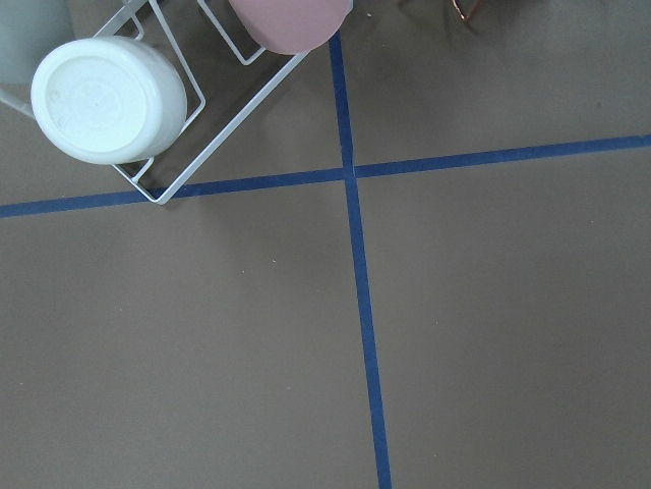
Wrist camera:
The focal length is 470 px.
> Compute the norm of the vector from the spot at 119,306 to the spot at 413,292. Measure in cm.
23.3 cm
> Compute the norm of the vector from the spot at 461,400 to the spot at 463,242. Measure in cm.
12.3 cm
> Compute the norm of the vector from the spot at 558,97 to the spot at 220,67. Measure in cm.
27.1 cm
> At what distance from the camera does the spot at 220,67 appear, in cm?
37.8 cm
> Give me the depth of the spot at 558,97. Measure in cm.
37.7 cm
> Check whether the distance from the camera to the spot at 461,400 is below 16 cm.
no
